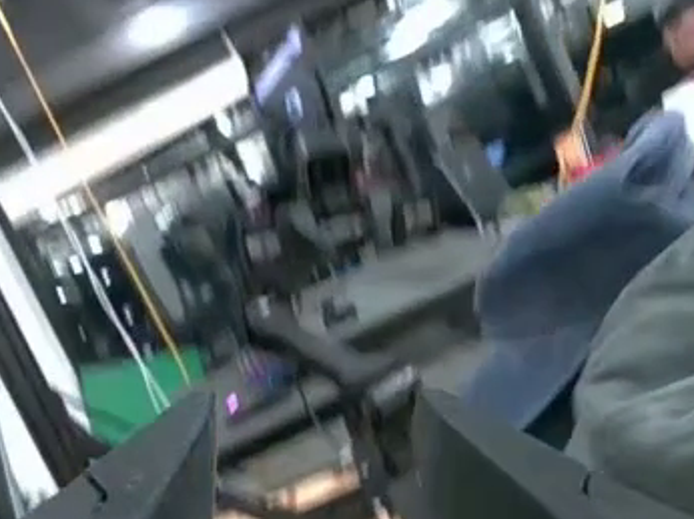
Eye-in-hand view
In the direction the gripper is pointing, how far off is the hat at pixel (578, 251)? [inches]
8.2 inches
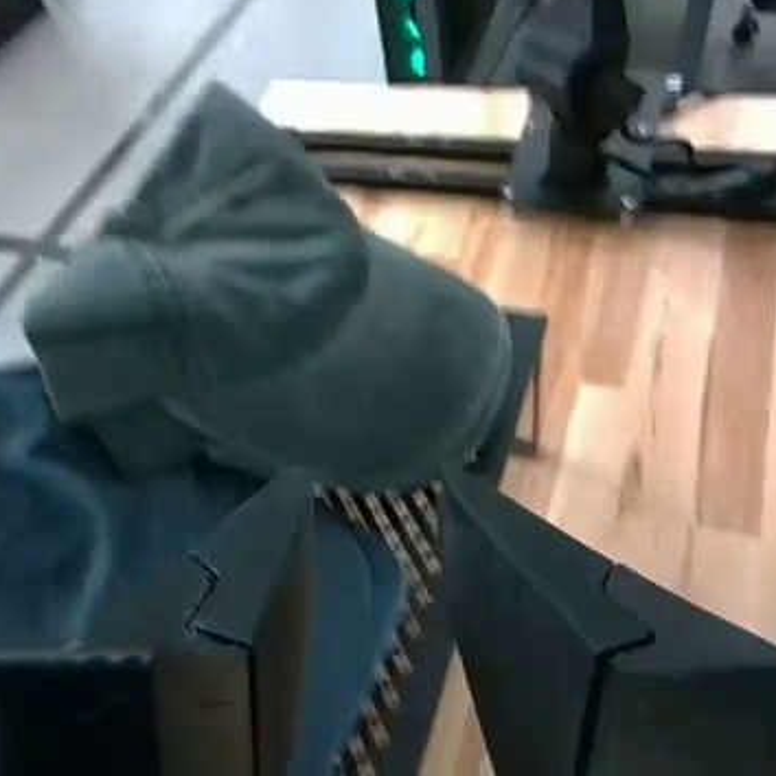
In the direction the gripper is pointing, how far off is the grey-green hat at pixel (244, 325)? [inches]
8.0 inches
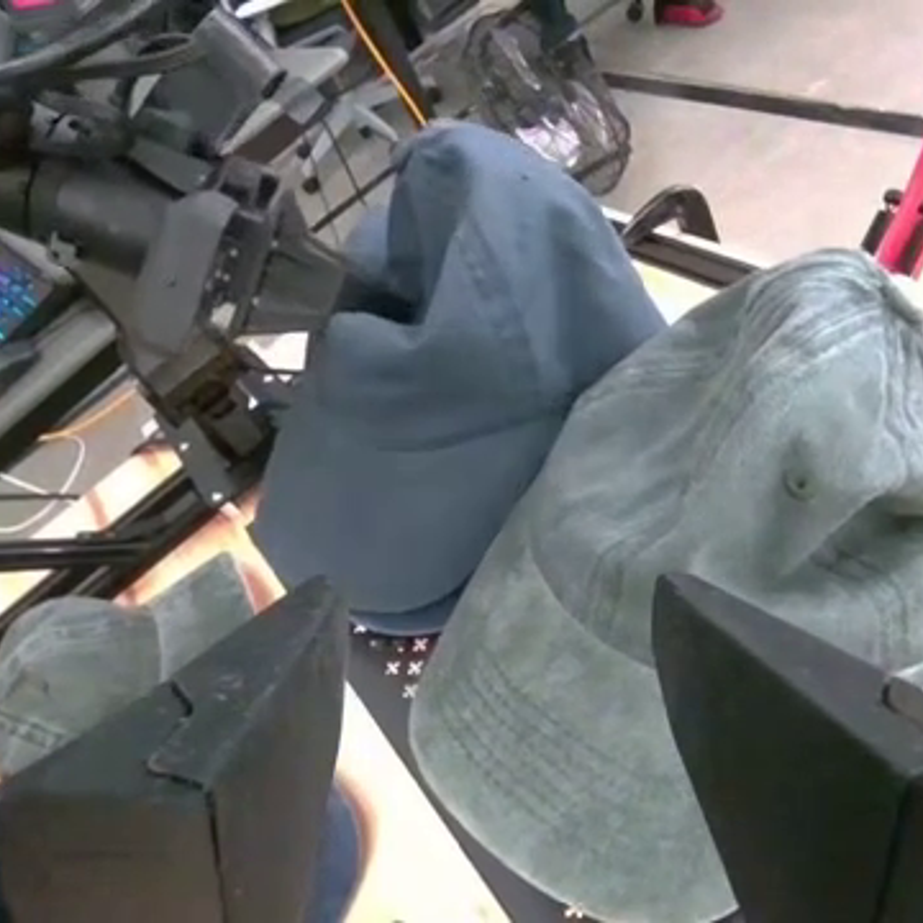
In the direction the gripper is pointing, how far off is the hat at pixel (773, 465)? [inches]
4.5 inches
